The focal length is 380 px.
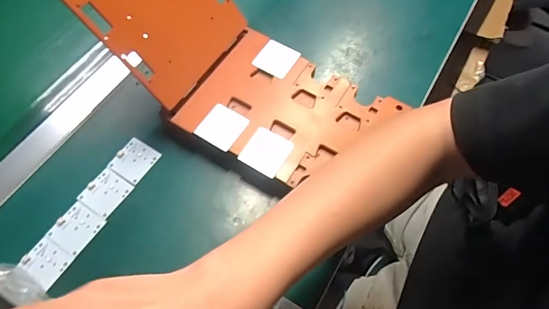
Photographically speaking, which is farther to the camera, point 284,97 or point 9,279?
point 284,97

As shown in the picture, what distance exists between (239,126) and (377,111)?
16.4 centimetres

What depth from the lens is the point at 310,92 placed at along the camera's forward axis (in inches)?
17.93

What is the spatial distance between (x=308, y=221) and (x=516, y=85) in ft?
0.575

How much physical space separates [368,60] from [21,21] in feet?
1.644

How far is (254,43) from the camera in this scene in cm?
48.1

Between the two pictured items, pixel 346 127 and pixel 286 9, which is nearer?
pixel 346 127

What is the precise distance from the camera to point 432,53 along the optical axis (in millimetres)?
531

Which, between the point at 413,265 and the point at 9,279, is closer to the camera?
the point at 9,279

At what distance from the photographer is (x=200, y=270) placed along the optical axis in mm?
233

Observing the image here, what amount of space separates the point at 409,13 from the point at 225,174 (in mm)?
364

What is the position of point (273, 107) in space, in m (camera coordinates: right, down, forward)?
(-0.001, -0.055, 0.443)

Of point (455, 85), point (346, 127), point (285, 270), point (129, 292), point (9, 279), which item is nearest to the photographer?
point (129, 292)

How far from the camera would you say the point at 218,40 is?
45.9cm

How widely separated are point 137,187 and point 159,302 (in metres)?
0.243

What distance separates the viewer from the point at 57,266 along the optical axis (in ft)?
1.257

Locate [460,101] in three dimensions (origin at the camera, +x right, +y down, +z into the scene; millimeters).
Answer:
(140, -40, 286)

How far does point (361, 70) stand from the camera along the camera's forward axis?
0.516 meters

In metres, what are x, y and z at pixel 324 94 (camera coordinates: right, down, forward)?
(0.060, -0.073, 0.454)

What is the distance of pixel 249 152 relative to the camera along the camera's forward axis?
1.359 feet

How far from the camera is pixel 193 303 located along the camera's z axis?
0.214 meters

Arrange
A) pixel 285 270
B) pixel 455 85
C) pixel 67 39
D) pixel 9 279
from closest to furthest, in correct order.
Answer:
pixel 285 270 → pixel 9 279 → pixel 67 39 → pixel 455 85

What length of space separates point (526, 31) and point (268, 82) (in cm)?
113.0
